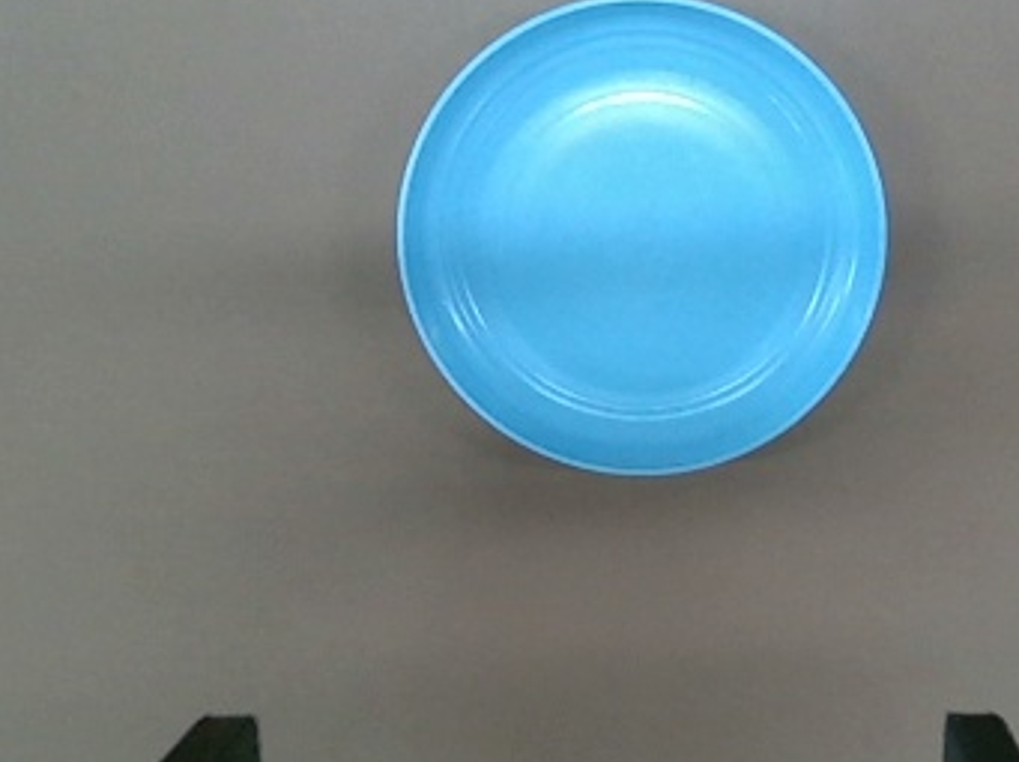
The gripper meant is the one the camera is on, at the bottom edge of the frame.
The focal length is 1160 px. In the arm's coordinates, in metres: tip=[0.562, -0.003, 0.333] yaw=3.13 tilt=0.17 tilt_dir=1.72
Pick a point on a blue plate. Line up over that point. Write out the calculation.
Blue plate: pixel (646, 222)
Where the gripper would land: (629, 250)
Offset right in the image ≈ 0.008 m
Offset up in the image ≈ 0.012 m
Image right, in the arm's axes = (cos(yaw), sin(yaw)) = (cos(3.13), sin(3.13)) = (-1.000, 0.012)
Image up, in the arm's axes = (-sin(yaw), cos(yaw)) = (-0.012, -1.000)
Move = offset right · image right + offset up · image up = 0.008 · (-1.000, 0.012) + 0.012 · (-0.012, -1.000) = (-0.008, -0.012) m
Goal = tip + move = (0.562, -0.003) + (-0.008, -0.012) = (0.554, -0.015) m
Length of the move = √((-0.008)² + (-0.012)²) = 0.014 m
Lined up already (within 0.02 m)? 0.014 < 0.02, so yes
